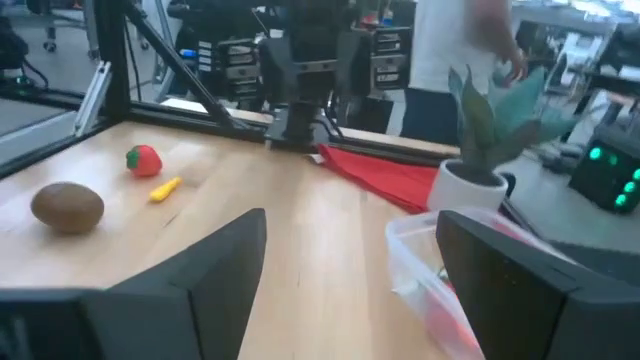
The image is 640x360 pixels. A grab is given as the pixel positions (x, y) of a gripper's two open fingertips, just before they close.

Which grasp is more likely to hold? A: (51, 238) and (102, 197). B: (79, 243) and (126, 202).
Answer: A

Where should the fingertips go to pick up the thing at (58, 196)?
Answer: [[23, 212], [113, 217]]

